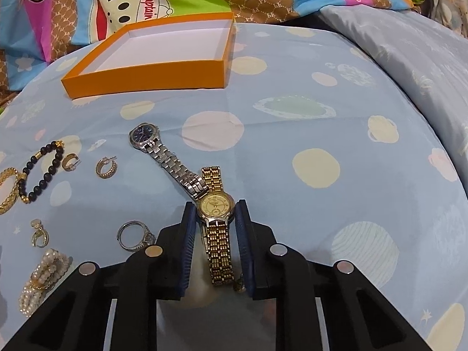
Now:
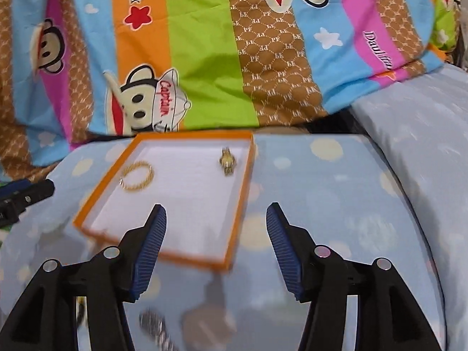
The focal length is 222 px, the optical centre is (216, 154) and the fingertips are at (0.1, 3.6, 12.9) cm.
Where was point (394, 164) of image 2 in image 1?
[360, 41]
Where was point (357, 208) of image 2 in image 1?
[333, 59]
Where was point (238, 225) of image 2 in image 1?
[227, 62]
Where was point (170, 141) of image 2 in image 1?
[156, 27]
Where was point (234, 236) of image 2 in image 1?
[225, 66]
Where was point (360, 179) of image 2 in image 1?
[332, 47]
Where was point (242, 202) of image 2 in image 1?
[228, 51]
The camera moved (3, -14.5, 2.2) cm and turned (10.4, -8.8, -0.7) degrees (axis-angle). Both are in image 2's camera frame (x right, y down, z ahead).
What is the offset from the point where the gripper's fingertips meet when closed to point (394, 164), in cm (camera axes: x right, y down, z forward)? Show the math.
Same point in image 1: (360, 41)
Lens distortion: too large to triangulate
Depth by eye ≈ 22.9 cm
Right of the camera ≈ 24.2 cm
Down from the camera ≈ 1.3 cm
Offset = (right, down, depth) − fingertips = (24.2, 1.3, 22.9) − (0.1, 3.6, 12.9) = (24.1, -2.3, 10.0) cm
Is that point where the fingertips would close? no
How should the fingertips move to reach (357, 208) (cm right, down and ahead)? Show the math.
Same point in image 1: (333, 59)
Lens distortion: too large to triangulate
Depth by eye ≈ 21.9 cm
Right of the camera ≈ 16.7 cm
Down from the camera ≈ 6.4 cm
Offset = (right, down, depth) − fingertips = (16.7, 6.4, 21.9) − (0.1, 3.6, 12.9) = (16.6, 2.8, 9.0) cm
Is that point where the fingertips would close? no
